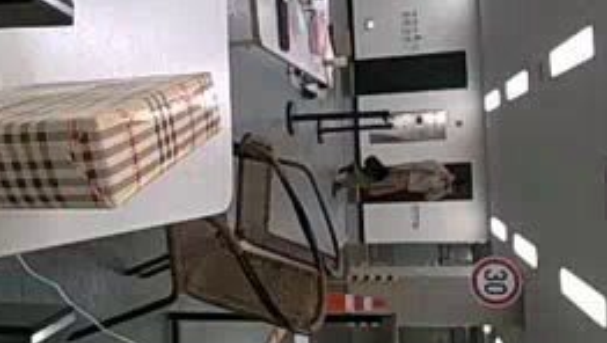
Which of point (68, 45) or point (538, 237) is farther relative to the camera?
point (538, 237)

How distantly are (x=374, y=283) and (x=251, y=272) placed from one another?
6.999 meters

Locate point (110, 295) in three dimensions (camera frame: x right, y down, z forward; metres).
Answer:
(-0.701, 0.448, 1.816)

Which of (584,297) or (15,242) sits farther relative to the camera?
(584,297)

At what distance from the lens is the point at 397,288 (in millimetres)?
7842

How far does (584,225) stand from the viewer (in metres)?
4.783

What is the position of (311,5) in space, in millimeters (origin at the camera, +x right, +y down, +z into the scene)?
(26, -536, 1613)

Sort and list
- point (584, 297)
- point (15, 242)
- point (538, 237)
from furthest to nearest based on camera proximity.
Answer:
point (538, 237) > point (584, 297) > point (15, 242)

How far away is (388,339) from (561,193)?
14.233 ft

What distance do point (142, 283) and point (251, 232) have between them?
51.3cm

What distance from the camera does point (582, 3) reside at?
4600 millimetres

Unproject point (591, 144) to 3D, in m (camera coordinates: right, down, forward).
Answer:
(2.595, -0.243, 4.532)

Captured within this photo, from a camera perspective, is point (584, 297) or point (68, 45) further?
point (584, 297)

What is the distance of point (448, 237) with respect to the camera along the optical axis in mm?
9217

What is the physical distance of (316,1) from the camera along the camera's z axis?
5.312 ft

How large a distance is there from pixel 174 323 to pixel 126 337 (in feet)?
1.258

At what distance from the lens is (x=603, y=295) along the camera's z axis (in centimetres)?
442.1

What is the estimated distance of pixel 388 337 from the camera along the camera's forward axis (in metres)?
1.839

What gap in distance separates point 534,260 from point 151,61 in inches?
278.48

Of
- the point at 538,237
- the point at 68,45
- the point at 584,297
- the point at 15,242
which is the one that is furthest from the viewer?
the point at 538,237

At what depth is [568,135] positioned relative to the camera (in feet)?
16.762

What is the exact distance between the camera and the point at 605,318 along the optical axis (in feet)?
14.431

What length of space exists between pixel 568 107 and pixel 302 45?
4417mm
